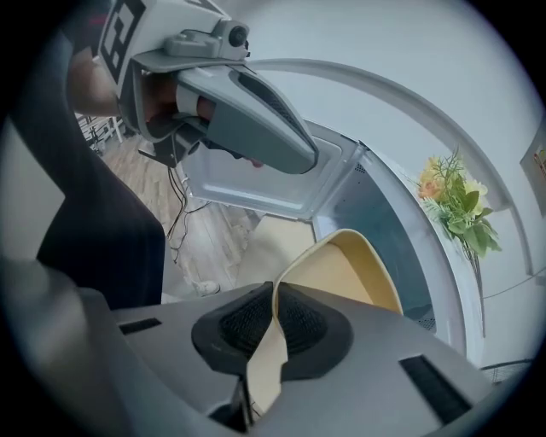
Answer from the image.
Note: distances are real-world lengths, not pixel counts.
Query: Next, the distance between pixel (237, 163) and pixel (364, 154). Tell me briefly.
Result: Around 24.6cm.
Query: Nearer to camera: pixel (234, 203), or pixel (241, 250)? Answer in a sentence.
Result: Pixel (234, 203) sits closer.
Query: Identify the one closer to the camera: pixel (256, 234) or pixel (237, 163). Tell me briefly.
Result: Should be pixel (237, 163).
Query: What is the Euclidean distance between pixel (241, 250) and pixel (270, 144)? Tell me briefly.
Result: 107.2cm or so.
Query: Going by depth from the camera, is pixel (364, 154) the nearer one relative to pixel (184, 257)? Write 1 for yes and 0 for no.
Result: 1
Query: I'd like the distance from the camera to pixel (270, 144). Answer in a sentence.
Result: It's about 7.1cm away.
